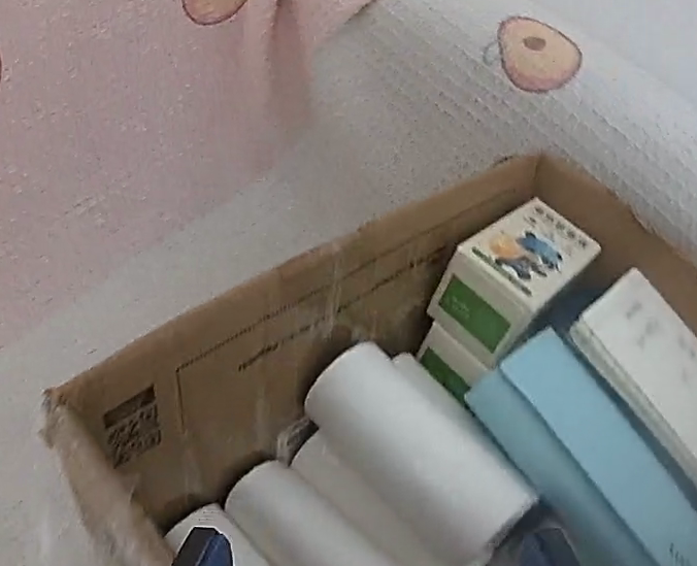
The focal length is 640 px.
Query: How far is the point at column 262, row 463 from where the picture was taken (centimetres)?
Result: Depth: 27.1 centimetres.
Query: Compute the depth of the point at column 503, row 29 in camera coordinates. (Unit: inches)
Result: The point at column 503, row 29 sits about 14.9 inches away.
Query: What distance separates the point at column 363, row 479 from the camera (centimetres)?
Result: Roughly 25.5 centimetres from the viewpoint.
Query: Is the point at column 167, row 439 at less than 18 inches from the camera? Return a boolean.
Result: true
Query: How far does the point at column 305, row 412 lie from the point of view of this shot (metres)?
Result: It's about 0.276 metres away.
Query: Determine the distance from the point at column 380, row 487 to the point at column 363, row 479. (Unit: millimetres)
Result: My estimate is 9 millimetres.
